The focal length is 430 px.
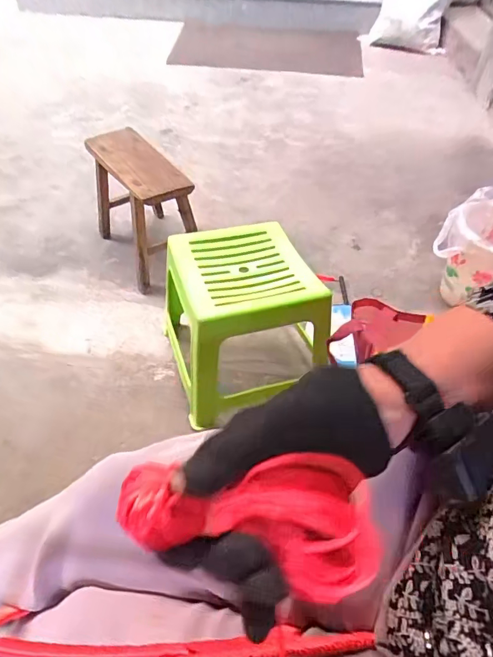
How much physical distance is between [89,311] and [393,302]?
83.0cm

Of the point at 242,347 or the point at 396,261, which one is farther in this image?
the point at 396,261

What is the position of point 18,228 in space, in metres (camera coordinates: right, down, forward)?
(-0.702, -0.308, 1.315)

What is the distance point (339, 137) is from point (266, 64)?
0.666m

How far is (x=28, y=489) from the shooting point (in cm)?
80.1

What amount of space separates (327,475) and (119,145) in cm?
108.9

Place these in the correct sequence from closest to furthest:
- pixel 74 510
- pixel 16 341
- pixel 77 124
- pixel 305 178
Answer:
pixel 74 510 → pixel 16 341 → pixel 305 178 → pixel 77 124

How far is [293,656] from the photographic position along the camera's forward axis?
26.5cm

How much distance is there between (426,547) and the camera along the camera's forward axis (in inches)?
10.92

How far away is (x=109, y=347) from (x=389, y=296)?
769 mm

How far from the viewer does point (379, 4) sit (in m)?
2.275

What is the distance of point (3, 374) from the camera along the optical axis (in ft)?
3.124

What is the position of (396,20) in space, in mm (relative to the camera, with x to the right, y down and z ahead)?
(727, -1491, 2072)

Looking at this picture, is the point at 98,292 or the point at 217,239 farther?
the point at 98,292

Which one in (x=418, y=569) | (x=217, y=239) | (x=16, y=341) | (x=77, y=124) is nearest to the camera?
(x=418, y=569)

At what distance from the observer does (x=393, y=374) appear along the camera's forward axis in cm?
29.1

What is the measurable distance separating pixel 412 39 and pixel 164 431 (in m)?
2.318

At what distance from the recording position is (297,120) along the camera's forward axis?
1929 mm

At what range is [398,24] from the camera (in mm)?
2088

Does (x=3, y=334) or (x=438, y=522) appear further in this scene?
(x=3, y=334)

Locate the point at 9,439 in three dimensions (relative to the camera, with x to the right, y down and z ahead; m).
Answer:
(-0.456, 0.215, 0.825)

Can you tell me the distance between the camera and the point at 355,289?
1.195 metres

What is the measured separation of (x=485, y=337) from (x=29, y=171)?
1.547 meters
